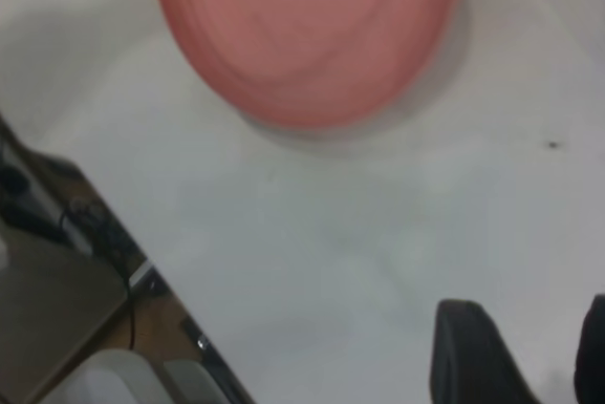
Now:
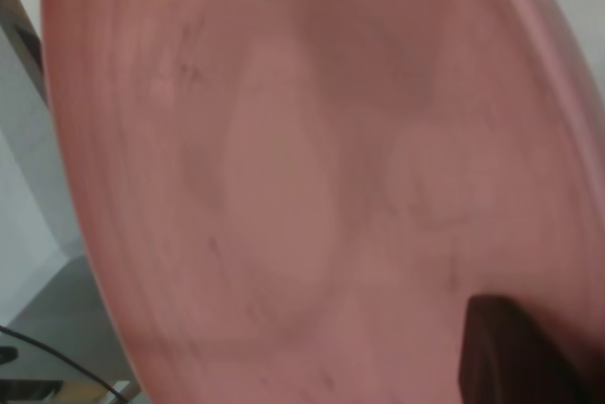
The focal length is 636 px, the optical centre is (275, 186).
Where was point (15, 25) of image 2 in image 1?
out of view
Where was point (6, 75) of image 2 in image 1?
out of view
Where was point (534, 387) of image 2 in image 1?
on the gripper
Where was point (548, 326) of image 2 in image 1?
moved
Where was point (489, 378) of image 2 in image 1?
on the gripper
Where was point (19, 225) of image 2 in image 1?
out of view
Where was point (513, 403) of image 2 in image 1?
on the gripper
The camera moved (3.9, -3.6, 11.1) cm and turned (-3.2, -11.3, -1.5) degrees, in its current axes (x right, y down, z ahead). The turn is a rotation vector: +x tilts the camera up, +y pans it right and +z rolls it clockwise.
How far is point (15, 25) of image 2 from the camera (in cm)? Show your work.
Match in image 1: out of view, so can't triangulate
Estimated depth: about 137.6 cm
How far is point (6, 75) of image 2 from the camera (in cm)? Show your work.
Match in image 1: out of view, so can't triangulate
Estimated depth: about 131.1 cm
